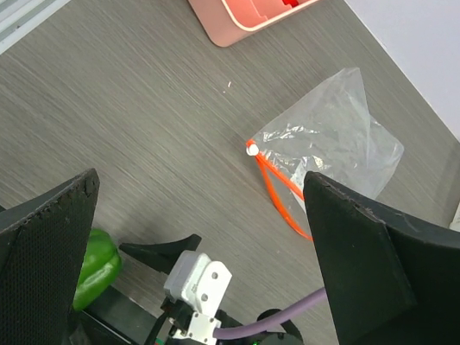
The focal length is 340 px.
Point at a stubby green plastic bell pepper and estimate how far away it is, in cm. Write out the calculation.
Location: (101, 267)
Endpoints: (93, 300), (109, 235)
Apparent size = sqrt((109 - 93)**2 + (300 - 235)**2) = 67 px
Physical size ~ 6.9 cm
Distance = focal length * physical size / apparent size = 340 * 6.9 / 67 = 35.0 cm
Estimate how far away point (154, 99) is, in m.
0.480
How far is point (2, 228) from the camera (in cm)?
8.5
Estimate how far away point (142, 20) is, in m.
0.495
